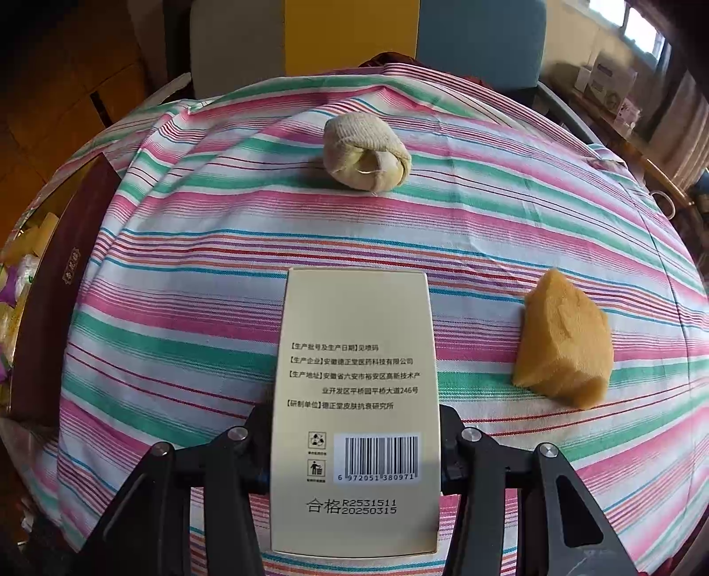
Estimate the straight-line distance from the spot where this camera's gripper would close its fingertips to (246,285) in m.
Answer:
0.082

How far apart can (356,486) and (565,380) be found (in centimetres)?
11.1

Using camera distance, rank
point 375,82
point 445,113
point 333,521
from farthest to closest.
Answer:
point 445,113 → point 375,82 → point 333,521

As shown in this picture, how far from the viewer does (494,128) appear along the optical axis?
236 mm

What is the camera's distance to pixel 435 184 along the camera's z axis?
0.610ft

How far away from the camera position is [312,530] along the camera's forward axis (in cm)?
6.1

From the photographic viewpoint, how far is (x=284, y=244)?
159mm

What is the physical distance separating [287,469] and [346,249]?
12.2 cm

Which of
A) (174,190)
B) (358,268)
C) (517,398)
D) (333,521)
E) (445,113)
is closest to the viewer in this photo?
(333,521)

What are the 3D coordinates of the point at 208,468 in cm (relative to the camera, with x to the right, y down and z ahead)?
(-4.3, 4.7, 6.3)

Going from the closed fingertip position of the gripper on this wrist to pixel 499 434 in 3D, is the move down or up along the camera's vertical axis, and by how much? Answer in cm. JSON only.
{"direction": "down", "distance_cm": 2.6}

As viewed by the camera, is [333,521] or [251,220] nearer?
[333,521]

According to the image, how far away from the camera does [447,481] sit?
0.069 m

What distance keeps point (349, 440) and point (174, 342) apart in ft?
0.382

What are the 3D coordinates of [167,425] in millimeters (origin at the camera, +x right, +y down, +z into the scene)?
(-98, 61, 110)

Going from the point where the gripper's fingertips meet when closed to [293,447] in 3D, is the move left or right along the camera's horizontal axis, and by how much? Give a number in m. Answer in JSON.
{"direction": "left", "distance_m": 0.019}

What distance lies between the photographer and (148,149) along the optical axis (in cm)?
19.8

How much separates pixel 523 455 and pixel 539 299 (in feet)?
0.271

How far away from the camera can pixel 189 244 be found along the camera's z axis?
15.9 cm

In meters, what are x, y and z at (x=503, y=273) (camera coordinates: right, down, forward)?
(0.095, -0.023, 0.153)

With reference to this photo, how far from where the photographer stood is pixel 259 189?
0.177 m

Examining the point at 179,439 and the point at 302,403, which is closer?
the point at 302,403

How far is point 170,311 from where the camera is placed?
5.42 inches

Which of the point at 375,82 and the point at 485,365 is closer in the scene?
the point at 485,365

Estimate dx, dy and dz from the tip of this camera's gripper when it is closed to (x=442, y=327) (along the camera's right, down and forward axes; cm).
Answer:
(4.6, -2.7, 1.0)

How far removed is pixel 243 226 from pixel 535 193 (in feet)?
0.801

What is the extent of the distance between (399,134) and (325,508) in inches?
10.85
